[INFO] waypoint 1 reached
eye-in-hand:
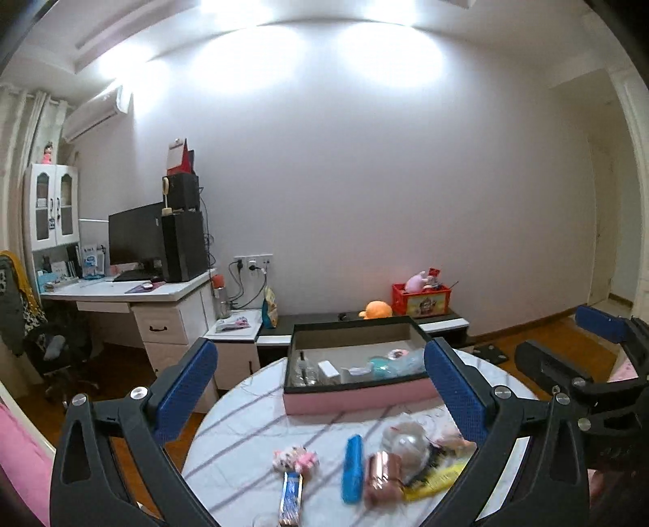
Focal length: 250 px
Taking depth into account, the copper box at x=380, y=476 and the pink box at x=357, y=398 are 0.15 metres apart.
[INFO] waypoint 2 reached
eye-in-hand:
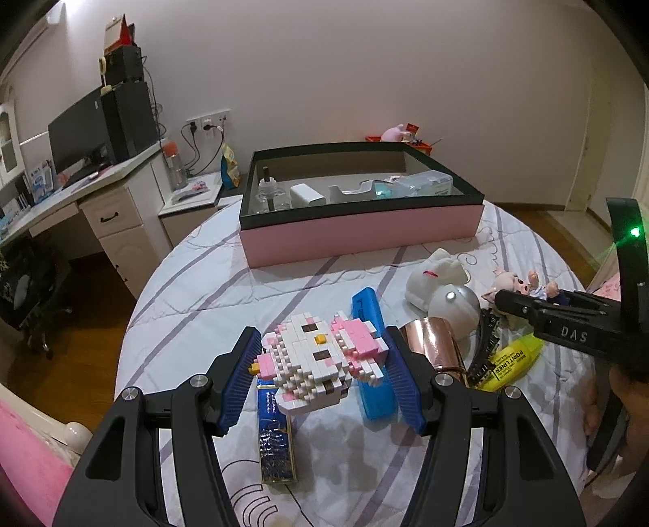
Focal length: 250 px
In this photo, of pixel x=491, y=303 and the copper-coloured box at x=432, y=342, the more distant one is pixel x=491, y=303.
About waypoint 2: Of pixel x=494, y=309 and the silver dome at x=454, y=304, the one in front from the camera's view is the silver dome at x=454, y=304.
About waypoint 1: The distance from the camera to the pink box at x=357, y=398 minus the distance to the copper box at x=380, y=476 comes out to 0.15 metres.
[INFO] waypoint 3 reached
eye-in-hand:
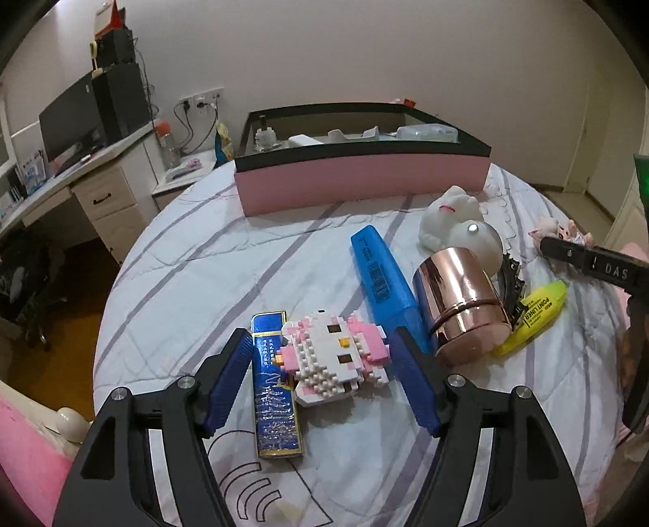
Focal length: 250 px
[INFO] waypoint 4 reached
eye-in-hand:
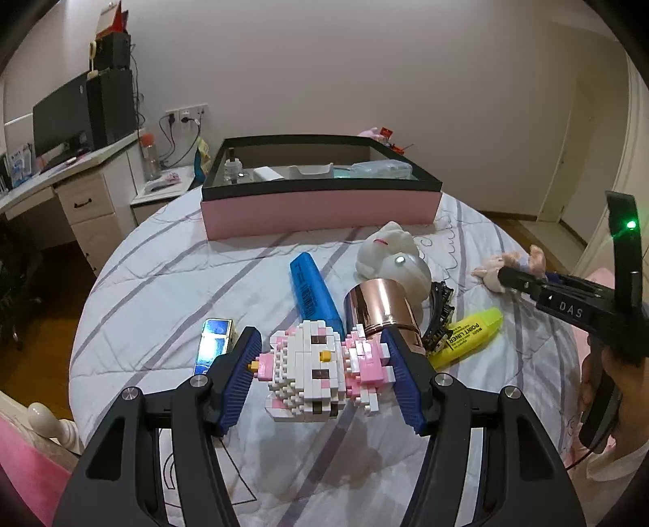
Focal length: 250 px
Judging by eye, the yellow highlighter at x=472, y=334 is 0.16 metres from the camera.
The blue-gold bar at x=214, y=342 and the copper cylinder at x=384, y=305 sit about 0.11 metres from each other.
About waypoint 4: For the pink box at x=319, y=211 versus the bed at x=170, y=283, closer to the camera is the bed.
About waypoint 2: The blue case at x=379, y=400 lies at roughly 0.13 metres from the camera.
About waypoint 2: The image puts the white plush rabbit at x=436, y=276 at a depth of 0.17 metres.
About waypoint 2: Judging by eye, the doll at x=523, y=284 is 0.17 metres from the camera.
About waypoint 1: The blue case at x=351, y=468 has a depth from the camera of 0.22 metres.
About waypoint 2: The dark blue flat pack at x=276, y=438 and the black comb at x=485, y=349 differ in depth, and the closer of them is the dark blue flat pack.
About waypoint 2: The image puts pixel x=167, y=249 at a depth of 1.04 metres.
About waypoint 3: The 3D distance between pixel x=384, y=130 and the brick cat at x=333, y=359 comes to 0.41 metres.
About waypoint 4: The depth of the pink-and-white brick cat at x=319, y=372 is 0.09 metres.
